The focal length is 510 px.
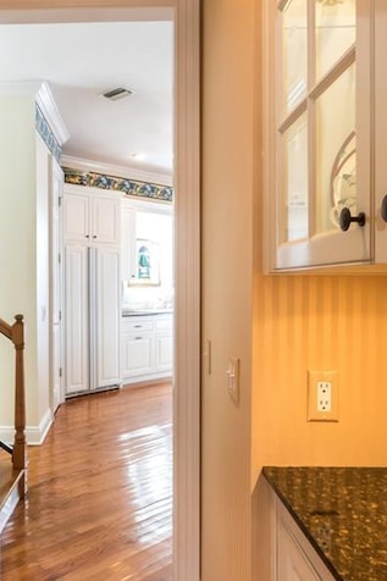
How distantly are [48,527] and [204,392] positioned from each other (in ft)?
4.70

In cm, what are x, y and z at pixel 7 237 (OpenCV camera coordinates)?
(-152, -44, 401)

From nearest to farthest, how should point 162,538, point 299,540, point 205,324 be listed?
point 299,540, point 205,324, point 162,538

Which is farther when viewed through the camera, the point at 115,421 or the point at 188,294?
the point at 115,421

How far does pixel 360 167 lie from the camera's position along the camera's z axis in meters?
0.82

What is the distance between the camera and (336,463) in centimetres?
129

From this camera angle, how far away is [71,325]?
5.74m

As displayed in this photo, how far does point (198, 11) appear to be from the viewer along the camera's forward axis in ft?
6.73

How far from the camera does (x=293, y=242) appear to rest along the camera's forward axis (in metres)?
1.08

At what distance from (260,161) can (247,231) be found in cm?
17

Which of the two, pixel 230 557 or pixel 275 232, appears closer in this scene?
pixel 275 232

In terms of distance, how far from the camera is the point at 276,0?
3.77ft

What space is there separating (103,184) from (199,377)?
465 cm

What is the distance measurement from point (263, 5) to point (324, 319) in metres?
0.75

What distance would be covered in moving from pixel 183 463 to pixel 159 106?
323cm

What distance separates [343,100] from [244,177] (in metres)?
0.47

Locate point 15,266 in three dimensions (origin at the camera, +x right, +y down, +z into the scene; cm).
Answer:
(-145, -20, 400)

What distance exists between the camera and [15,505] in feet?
9.82

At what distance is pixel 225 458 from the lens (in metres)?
1.57

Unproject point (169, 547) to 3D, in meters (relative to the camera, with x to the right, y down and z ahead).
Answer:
(-0.14, 1.29, 2.65)

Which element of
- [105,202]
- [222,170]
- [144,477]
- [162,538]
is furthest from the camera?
[105,202]

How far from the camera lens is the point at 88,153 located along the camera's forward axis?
19.2ft
